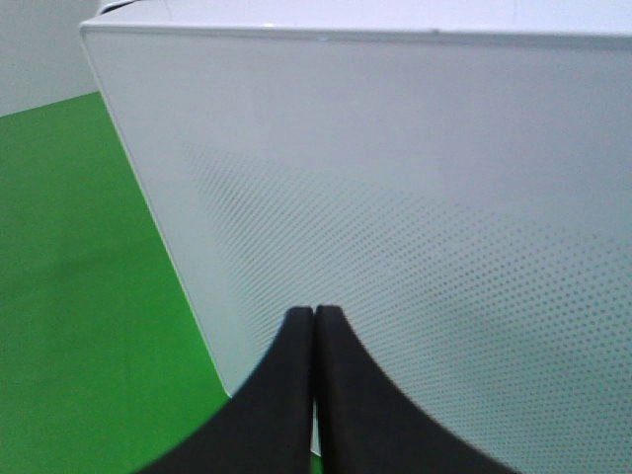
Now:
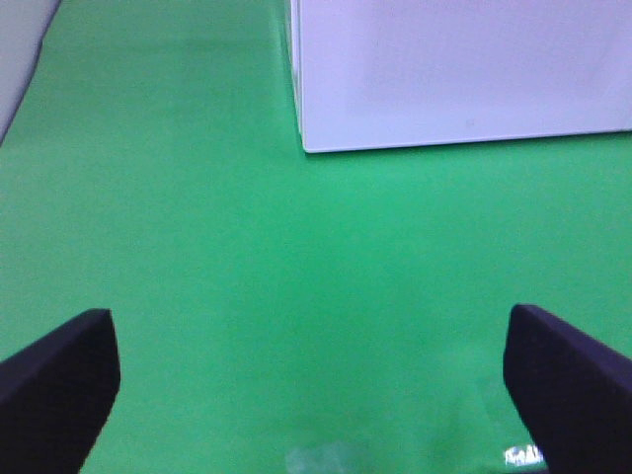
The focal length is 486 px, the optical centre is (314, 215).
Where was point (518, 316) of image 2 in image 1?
on the gripper
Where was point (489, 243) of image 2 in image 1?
out of view
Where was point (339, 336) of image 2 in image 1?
out of view
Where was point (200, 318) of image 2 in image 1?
out of view
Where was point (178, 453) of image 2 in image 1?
out of view
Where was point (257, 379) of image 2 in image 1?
out of view
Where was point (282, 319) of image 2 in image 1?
out of view
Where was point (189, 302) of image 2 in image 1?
out of view
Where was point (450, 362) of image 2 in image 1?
out of view
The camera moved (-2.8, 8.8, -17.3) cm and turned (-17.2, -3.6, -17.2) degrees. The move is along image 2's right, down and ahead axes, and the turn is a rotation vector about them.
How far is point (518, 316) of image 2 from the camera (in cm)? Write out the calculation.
In image 1: it moves with the camera, so can't triangulate
Depth by eye ≈ 11.7 cm
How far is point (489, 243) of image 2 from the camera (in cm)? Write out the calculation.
In image 1: out of view, so can't triangulate
Depth by eye ≈ 45.1 cm
